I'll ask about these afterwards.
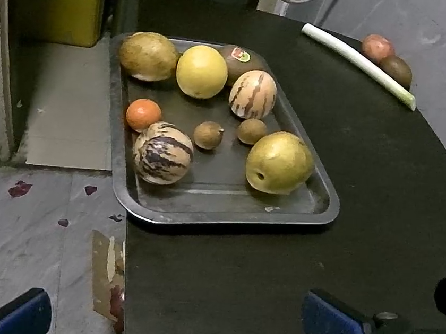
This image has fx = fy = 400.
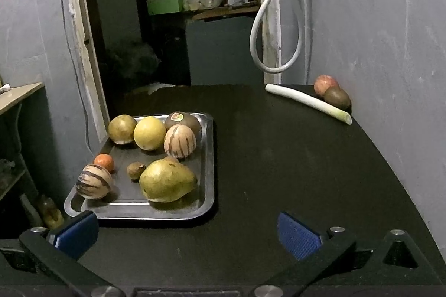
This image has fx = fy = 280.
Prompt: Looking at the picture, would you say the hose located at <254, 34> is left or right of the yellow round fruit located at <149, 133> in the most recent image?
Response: Right.

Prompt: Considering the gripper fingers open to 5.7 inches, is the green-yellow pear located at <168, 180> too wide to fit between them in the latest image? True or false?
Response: False.

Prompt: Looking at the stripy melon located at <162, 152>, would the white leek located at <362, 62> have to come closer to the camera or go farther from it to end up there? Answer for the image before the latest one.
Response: Closer.

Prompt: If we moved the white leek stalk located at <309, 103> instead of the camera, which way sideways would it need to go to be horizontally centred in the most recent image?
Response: Left.

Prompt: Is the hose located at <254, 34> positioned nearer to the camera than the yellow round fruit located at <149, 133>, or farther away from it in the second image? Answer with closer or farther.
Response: Farther.

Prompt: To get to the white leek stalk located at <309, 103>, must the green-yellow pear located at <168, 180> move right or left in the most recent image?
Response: Right.

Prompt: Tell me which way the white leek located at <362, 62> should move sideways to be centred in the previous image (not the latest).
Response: Left.

